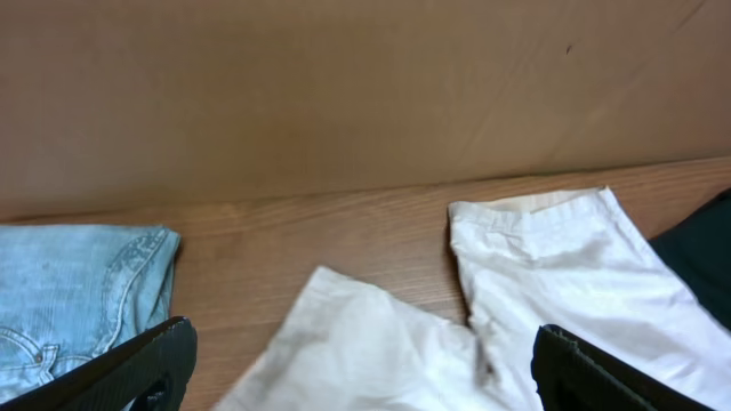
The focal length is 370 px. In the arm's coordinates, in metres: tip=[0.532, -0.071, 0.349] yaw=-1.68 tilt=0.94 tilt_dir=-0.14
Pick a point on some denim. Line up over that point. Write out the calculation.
Denim: at (85, 273)
Spot straight below the gripper: (347, 384)
Offset right in the picture ≈ -0.288 m
Offset up in the picture ≈ 0.100 m
Picture right, in the arm's axes = (cos(yaw), sin(yaw)) = (cos(-1.68), sin(-1.68)) = (-0.109, -0.994)
Picture up, in the arm's axes = (-sin(yaw), cos(yaw)) = (0.994, -0.109)
Move = offset right × picture right + offset up × picture up = -0.288 × (-0.109, -0.994) + 0.100 × (0.994, -0.109) = (0.131, 0.275) m
Goal = tip + move = (0.532, -0.071) + (0.131, 0.275) = (0.663, 0.204) m
Length of the move = √(0.131² + 0.275²) = 0.305 m
Lined up already (within 0.02 m)? 0.305 ≥ 0.02, so no
